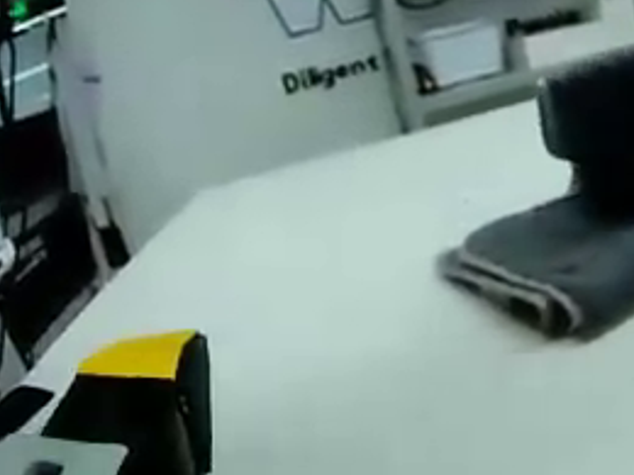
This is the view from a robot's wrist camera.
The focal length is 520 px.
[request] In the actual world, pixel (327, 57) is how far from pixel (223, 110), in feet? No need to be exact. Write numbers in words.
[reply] two feet
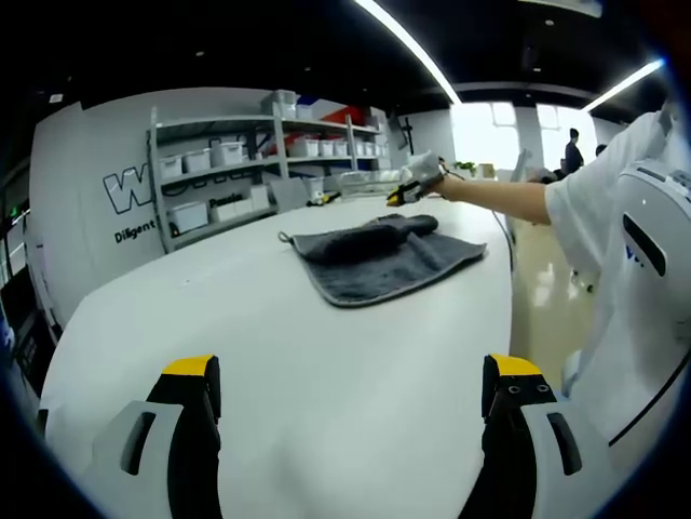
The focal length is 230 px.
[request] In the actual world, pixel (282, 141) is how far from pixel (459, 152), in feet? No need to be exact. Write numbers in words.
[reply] fifteen feet
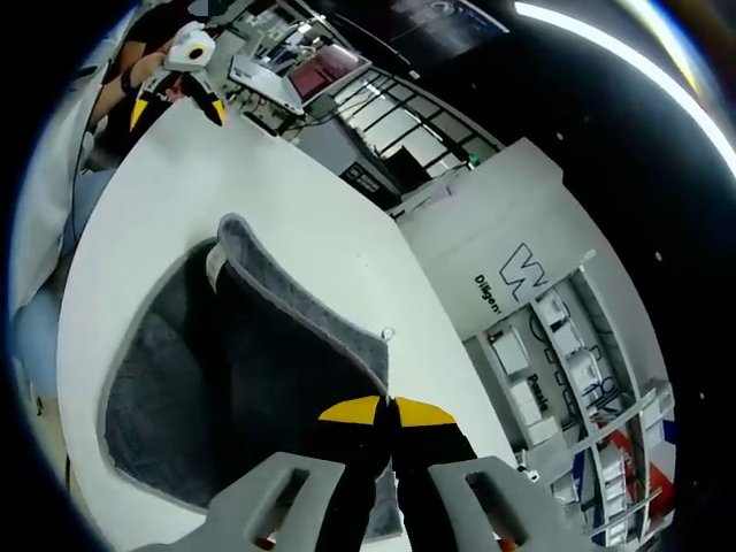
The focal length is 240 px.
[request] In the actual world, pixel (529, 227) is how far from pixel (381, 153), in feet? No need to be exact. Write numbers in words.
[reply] eleven feet
